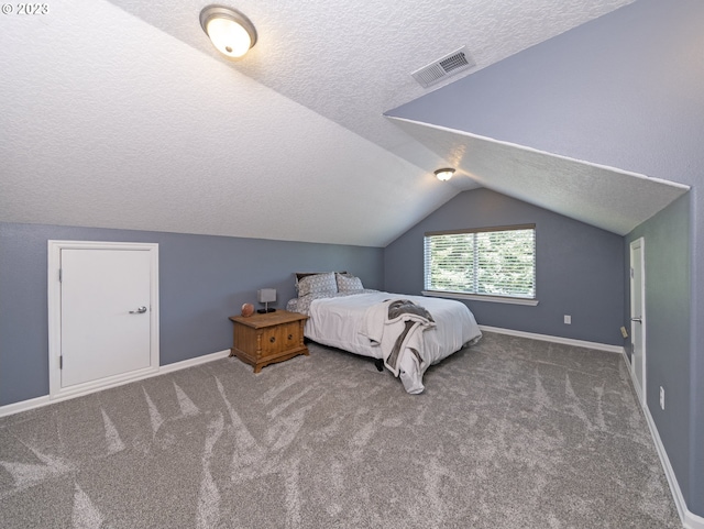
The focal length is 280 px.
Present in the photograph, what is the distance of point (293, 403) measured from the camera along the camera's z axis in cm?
252

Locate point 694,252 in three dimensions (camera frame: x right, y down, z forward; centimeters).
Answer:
(170, -6, 136)

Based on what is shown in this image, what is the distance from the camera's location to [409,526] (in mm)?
1374

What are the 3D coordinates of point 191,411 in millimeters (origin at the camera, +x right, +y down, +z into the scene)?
(-1376, 1267, 2367)

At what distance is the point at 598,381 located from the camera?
2922 mm

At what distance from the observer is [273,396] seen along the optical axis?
8.66 feet

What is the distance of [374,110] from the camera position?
2373mm

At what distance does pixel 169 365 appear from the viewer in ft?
10.6

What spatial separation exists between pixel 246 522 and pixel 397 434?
3.64 ft

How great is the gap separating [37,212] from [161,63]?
189cm

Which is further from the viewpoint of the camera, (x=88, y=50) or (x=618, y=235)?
(x=618, y=235)

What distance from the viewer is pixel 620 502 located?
1.49 meters

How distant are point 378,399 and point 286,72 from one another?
109 inches

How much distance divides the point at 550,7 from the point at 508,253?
3.94 m

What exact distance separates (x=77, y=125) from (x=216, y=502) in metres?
2.53

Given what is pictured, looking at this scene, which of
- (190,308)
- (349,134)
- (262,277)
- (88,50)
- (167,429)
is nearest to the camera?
(88,50)

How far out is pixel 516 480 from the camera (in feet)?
5.42

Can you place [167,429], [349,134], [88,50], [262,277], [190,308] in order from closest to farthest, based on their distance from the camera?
[88,50], [167,429], [349,134], [190,308], [262,277]

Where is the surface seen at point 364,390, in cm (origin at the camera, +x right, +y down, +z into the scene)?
(13, 127, 275)

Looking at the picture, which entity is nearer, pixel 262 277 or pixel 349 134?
pixel 349 134

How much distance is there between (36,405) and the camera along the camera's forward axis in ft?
8.06

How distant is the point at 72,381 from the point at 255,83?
322 centimetres

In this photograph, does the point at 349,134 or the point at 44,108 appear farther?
the point at 349,134
